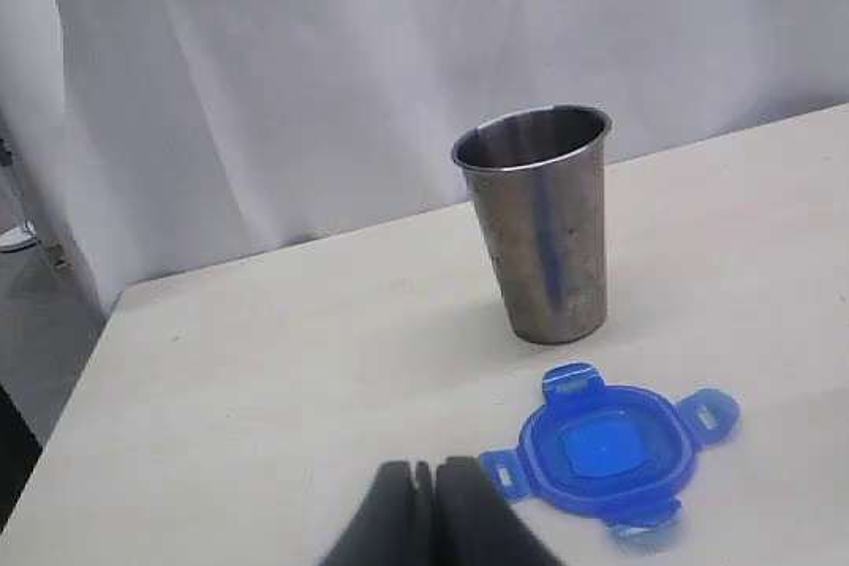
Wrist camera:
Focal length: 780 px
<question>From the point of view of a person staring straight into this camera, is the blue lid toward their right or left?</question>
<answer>left</answer>
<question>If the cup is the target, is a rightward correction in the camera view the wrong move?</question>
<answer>no</answer>
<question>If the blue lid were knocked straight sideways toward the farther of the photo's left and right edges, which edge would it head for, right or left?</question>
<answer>left</answer>
